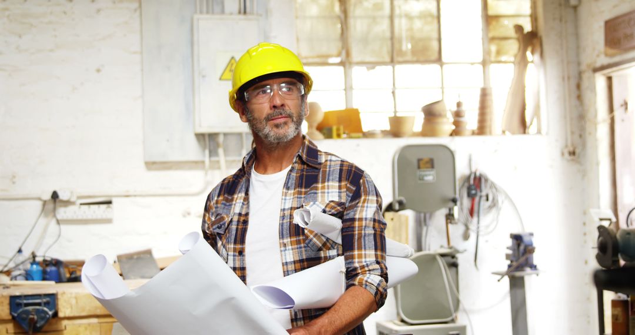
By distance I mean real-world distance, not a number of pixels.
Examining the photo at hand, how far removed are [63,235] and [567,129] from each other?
3.50m

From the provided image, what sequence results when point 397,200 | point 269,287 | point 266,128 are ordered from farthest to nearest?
point 397,200, point 266,128, point 269,287

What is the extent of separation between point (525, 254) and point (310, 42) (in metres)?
2.03

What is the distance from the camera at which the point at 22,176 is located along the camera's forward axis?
384cm

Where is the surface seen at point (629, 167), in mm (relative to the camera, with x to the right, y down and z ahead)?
(2109, 2, 4094)

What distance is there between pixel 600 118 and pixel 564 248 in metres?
0.94

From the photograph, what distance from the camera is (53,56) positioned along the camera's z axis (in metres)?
3.88

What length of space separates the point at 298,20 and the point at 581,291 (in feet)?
9.11

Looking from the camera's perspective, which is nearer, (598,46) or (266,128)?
(266,128)

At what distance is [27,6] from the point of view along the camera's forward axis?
3875mm

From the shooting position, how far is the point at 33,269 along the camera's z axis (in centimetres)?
358

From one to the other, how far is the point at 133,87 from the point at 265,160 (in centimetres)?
238

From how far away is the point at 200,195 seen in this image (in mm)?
3936

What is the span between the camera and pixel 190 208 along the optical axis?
3.94m

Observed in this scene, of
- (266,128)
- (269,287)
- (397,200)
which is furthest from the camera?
(397,200)

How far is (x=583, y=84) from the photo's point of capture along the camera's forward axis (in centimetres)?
432

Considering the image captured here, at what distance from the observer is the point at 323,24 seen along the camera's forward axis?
429 cm

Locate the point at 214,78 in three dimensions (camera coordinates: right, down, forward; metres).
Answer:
(-0.66, -0.57, 3.88)

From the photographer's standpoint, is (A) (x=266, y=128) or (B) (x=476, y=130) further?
(B) (x=476, y=130)

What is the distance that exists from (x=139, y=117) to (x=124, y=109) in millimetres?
108

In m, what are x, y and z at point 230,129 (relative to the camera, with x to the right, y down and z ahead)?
(-0.55, -0.25, 3.86)

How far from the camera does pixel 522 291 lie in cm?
356
